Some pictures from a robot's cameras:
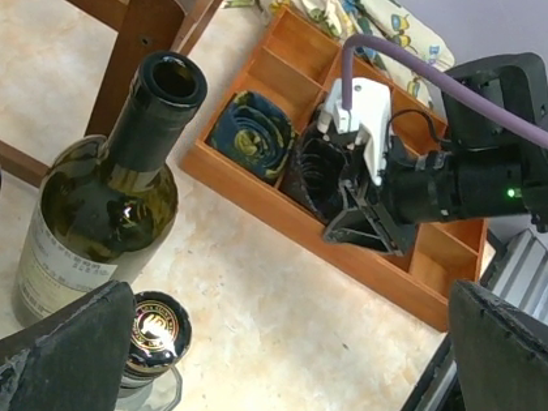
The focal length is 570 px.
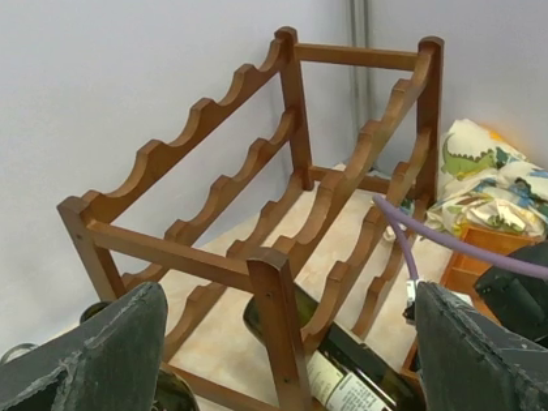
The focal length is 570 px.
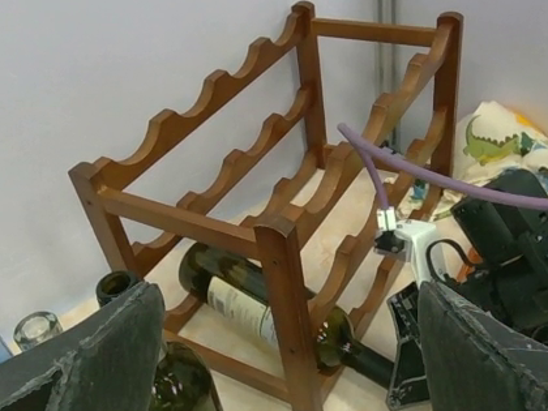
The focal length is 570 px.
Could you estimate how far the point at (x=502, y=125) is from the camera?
76.5 cm

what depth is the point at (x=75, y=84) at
65.7 cm

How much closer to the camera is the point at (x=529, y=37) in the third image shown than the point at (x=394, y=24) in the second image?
12.5 cm

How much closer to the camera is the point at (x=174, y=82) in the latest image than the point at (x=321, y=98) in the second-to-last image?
19.8 cm

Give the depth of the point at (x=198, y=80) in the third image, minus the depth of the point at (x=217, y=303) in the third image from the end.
23.6 cm

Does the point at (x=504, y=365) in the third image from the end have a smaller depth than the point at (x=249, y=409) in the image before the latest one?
yes

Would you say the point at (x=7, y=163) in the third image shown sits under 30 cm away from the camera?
no

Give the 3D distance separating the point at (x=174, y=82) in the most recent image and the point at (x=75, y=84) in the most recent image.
12.9 cm

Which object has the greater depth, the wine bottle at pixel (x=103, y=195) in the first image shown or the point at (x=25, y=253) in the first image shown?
the point at (x=25, y=253) in the first image shown

